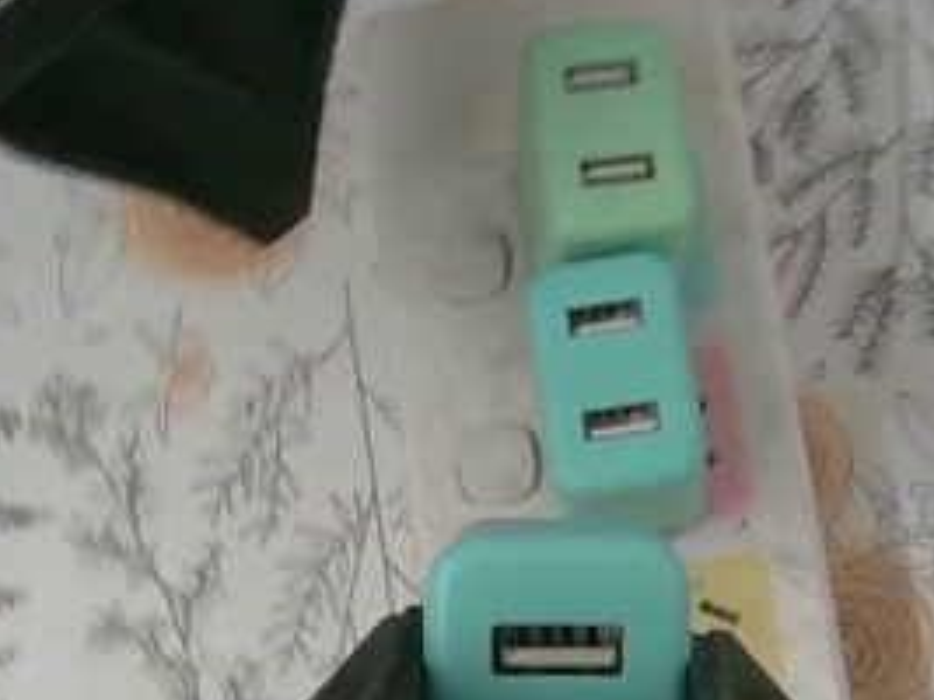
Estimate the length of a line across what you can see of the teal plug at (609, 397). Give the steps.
Actual size ≈ 2.5 cm
Edge pixels: (542, 406), (698, 387)
Apparent size = √((698 − 542)² + (406 − 387)²) = 157 px
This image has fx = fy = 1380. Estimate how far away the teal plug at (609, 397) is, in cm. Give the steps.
Distance = focal length × actual size ÷ apparent size = 1380 × 2.5 ÷ 157 = 22.0 cm
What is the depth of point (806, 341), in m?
0.302
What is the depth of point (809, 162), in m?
0.310
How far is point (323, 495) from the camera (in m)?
0.302
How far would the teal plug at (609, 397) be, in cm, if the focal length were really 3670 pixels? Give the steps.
Distance = focal length × actual size ÷ apparent size = 3670 × 2.5 ÷ 157 = 58.4 cm
